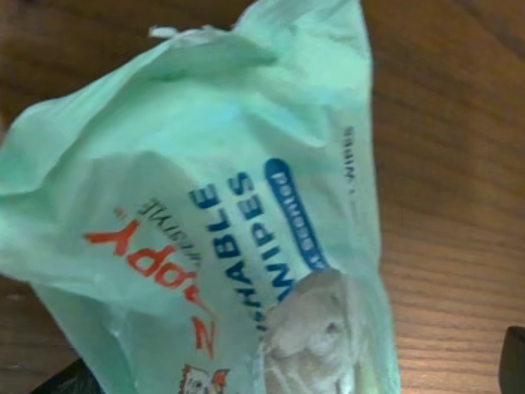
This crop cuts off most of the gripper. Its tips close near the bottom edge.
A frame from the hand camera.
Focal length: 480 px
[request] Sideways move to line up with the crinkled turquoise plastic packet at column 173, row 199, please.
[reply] 0.019 metres to the left
